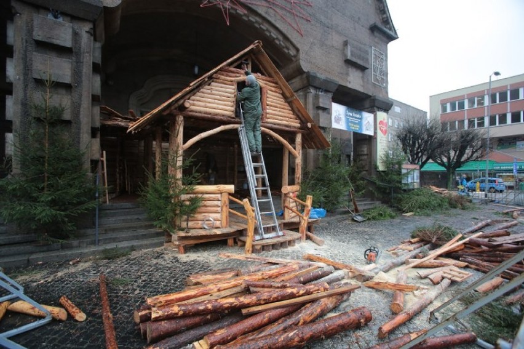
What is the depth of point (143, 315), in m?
3.033
